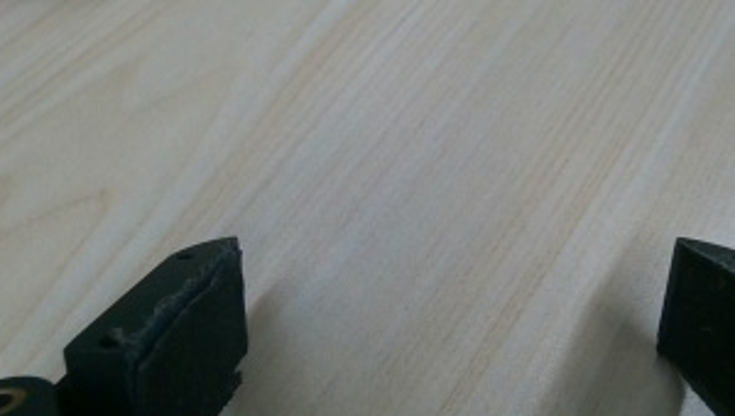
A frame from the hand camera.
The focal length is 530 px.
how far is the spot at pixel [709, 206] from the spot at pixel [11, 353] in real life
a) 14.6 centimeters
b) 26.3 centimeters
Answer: a
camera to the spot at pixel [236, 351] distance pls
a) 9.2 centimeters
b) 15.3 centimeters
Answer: a
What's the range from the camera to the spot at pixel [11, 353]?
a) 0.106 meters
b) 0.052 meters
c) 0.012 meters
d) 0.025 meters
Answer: a
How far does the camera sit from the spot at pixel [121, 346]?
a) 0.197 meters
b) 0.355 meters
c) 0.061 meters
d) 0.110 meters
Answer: c
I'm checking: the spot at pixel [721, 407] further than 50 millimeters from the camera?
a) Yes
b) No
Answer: a
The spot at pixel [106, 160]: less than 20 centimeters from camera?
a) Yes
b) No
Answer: a
